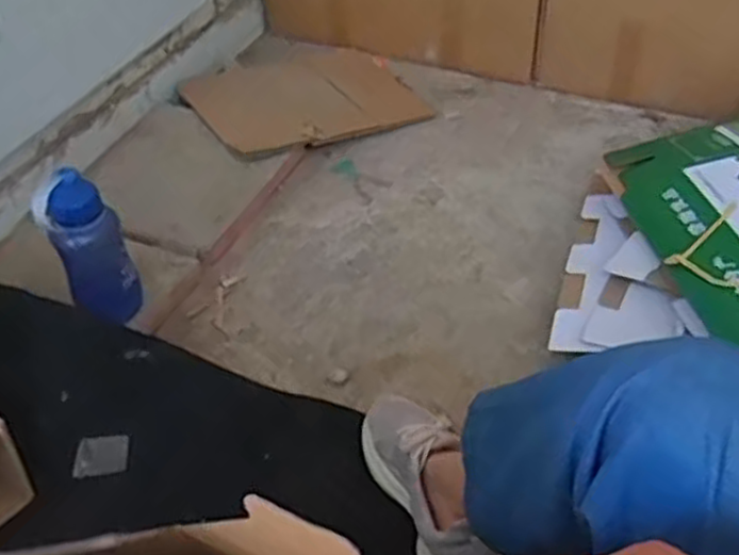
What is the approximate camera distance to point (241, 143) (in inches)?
51.97

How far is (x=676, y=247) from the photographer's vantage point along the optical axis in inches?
37.84

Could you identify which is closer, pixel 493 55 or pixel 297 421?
pixel 297 421

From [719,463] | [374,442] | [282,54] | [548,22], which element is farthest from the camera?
[282,54]

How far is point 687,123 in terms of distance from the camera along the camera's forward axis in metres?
1.369

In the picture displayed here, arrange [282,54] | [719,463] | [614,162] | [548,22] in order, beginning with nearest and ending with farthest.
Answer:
[719,463] < [614,162] < [548,22] < [282,54]

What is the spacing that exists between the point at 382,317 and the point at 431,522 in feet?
1.181

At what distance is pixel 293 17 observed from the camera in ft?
5.231

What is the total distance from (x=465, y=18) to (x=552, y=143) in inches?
12.12

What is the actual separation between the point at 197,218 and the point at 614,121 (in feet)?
2.475

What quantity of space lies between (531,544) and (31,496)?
1.863 feet

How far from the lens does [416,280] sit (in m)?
1.149

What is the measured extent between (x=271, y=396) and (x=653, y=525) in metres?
0.596

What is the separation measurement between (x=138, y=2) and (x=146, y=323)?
0.500 metres

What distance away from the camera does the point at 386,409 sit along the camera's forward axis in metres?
0.940

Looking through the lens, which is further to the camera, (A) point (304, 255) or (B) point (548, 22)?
(B) point (548, 22)

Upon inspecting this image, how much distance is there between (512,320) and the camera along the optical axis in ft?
3.555

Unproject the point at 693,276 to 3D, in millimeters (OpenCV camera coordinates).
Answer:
(376, -1, 898)

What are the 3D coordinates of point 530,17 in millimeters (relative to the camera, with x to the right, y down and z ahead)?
(293, -472, 1418)

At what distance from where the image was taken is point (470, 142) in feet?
4.531

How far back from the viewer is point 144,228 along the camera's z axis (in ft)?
3.979

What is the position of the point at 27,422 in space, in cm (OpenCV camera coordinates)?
(-39.6, 16.8, 94.4)

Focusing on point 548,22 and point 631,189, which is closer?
point 631,189
